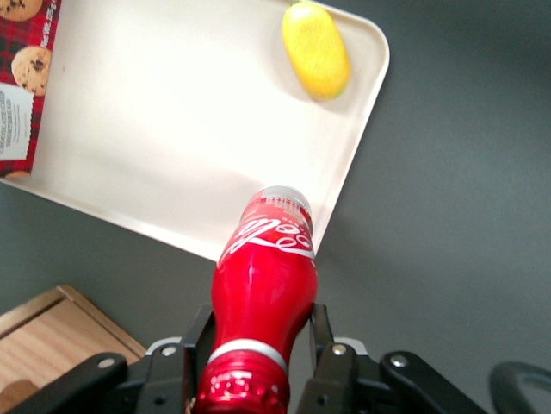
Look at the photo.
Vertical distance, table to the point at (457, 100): 0 cm.
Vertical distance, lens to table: 34 cm.
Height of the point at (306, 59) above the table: 5 cm.
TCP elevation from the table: 20 cm.
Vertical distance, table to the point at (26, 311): 6 cm.
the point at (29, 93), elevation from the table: 2 cm.
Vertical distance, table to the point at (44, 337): 7 cm.
